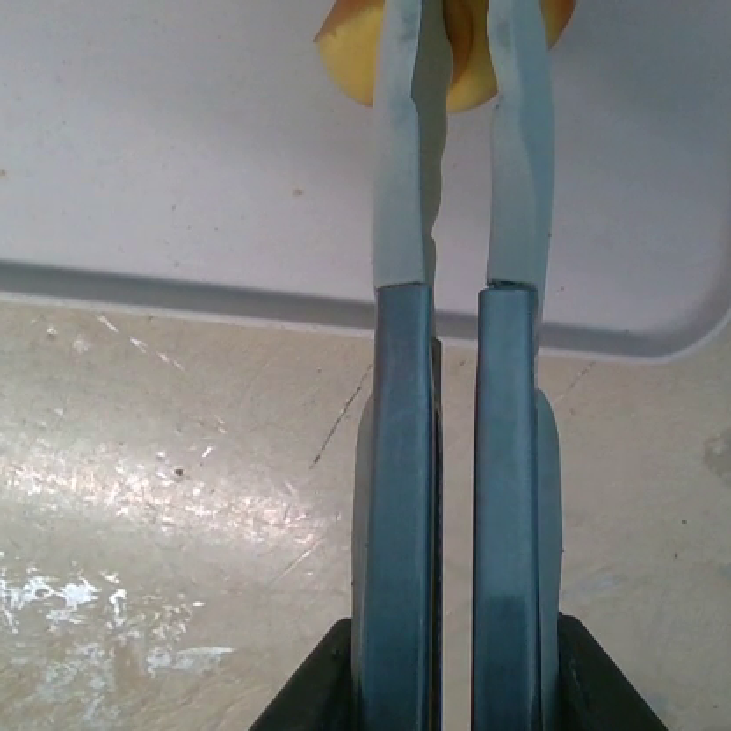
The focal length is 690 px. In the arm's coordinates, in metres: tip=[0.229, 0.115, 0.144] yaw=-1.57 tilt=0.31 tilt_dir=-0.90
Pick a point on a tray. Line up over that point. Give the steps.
Tray: pixel (132, 153)
Going straight down, the gripper lands at: (457, 652)
Gap right in the picture ≈ -0.058 m
Gap up in the picture ≈ 0.076 m
Picture right, in the arm's axes = (cos(yaw), sin(yaw)) = (cos(-1.57), sin(-1.57)) = (0.001, -1.000)
Picture up, in the arm's axes = (-sin(yaw), cos(yaw)) = (1.000, 0.001)
Move = gap right × picture right + gap up × picture up = -0.058 × (0.001, -1.000) + 0.076 × (1.000, 0.001) = (0.076, 0.058) m
New position = tip + move = (0.229, 0.115) + (0.076, 0.058) = (0.305, 0.173) m
Length of the move = √(0.076² + 0.058²) = 0.096 m
Lined up to begin with (within 0.02 m)? 0.096 ≥ 0.02, so no
